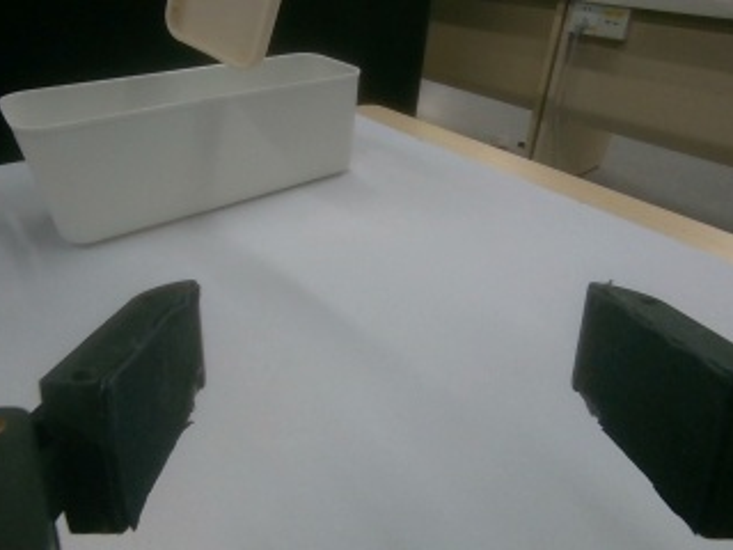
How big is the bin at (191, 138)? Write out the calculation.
Actual span ~ 25.2 cm
Edges: (33, 169), (350, 126)
Span in pixels = sqrt((350 - 33)**2 + (169 - 126)**2) = 320 px
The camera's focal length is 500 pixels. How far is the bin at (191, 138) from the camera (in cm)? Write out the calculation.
Distance from the camera = focal length * actual span / span in pixels = 500 * 25.2 / 320 = 39.4 cm
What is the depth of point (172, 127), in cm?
35.9
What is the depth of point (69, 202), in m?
0.345
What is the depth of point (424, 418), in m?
0.248
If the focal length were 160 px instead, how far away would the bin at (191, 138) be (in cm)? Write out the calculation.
Distance from the camera = focal length * actual span / span in pixels = 160 * 25.2 / 320 = 12.6 cm
